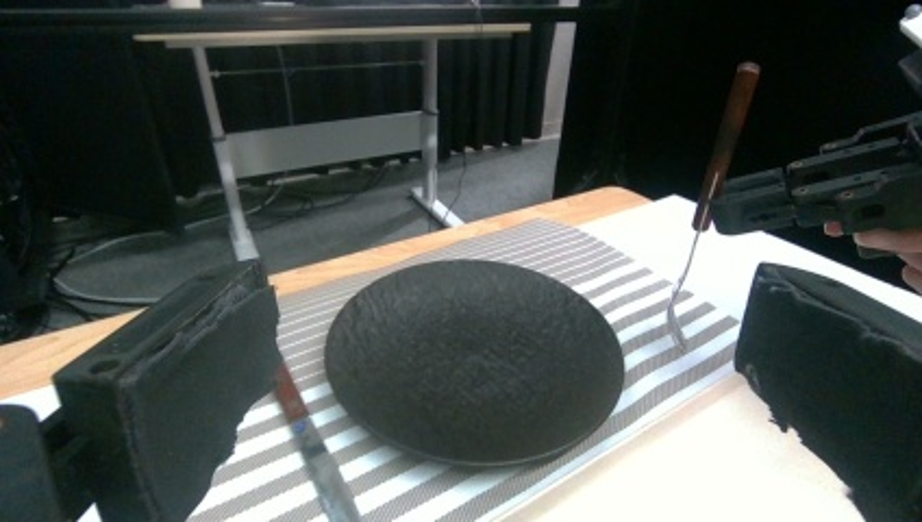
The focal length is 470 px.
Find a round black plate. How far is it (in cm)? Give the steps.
Pixel: (475, 362)
Endpoints: (327, 363), (623, 363)
Size in pixels = 623 - 327 = 296 px
Physical size ≈ 20.0 cm
Distance = focal length × physical size / size in pixels = 470 × 20.0 / 296 = 31.8 cm
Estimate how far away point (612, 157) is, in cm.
147.6
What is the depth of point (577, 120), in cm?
151.7
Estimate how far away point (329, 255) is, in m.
1.648
